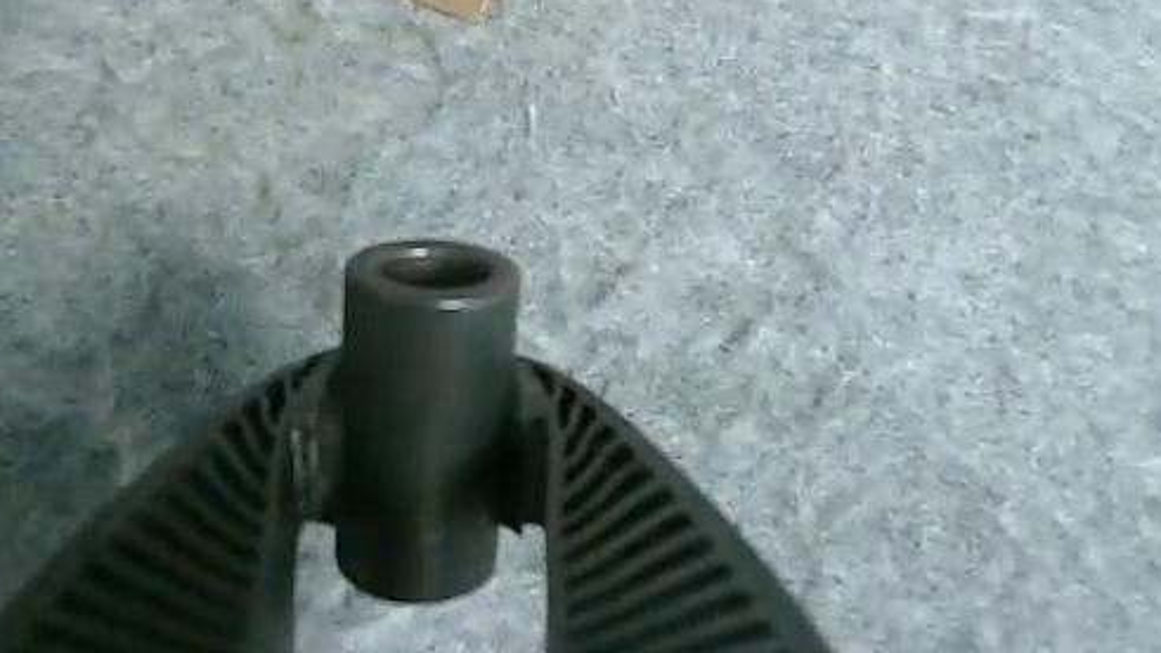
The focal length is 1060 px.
Give your best guess for how wide the black sleeve at <426, 325> is. (Unit: metres) Digits only.

0.018

How far does the black sleeve at <426, 325> extend at its longest? (Unit: metres) Digits only.

0.040

Depth of the black sleeve at <426, 325> from the viewer? (Unit: metres) Digits only.

0.112

